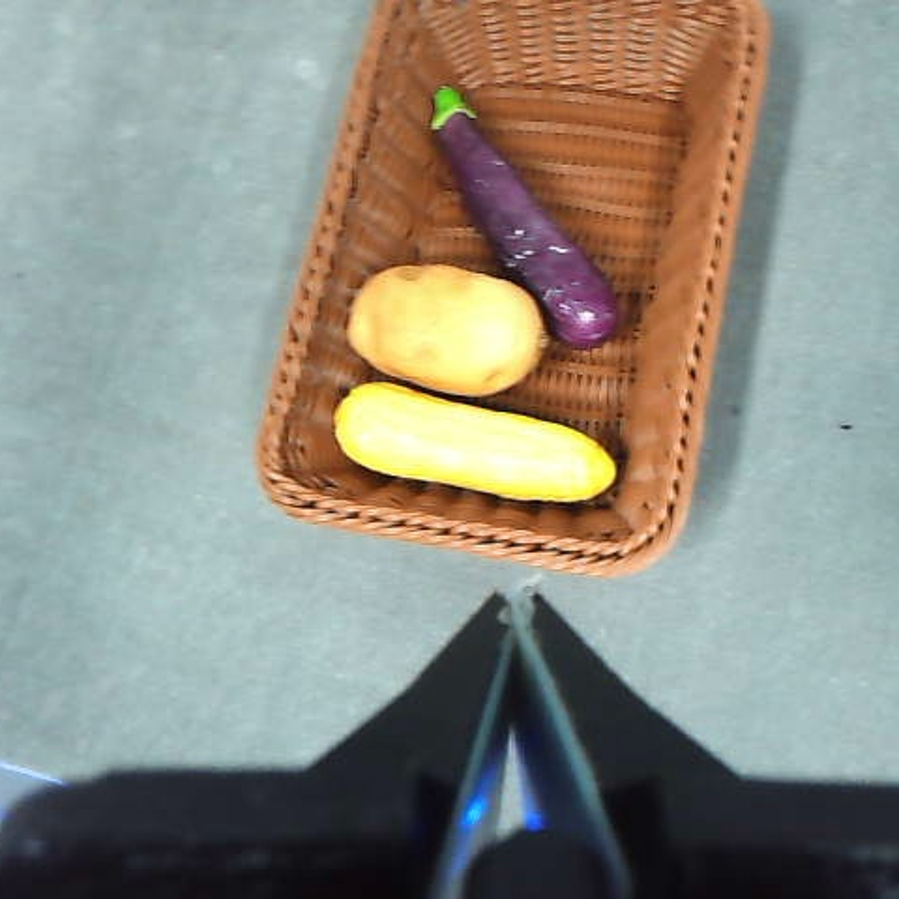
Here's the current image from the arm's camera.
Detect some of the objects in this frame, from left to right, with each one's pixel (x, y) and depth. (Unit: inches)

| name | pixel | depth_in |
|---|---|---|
| yellow zucchini | [394, 429] | 15.0 |
| brown potato | [444, 328] | 14.7 |
| purple eggplant | [579, 302] | 15.3 |
| brown wicker basket | [633, 122] | 17.8 |

